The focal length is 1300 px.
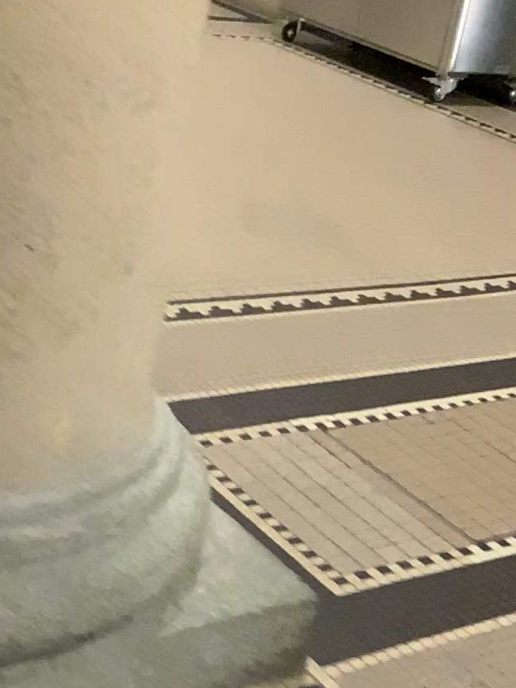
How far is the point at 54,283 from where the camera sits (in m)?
1.25

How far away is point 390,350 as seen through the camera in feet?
8.62

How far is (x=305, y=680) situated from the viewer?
1.55m

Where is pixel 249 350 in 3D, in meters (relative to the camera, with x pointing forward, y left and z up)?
(2.50, 0.01, -0.01)

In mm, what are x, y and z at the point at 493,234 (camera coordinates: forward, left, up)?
(3558, -643, 295)

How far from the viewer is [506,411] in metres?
2.43

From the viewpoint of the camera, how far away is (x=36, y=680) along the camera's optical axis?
132 centimetres

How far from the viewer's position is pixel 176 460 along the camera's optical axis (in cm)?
155

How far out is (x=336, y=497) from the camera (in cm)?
199

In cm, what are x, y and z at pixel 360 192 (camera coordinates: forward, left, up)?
(371, -29, 43)

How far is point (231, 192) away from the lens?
11.4 feet

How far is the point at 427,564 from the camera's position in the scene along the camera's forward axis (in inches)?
72.9
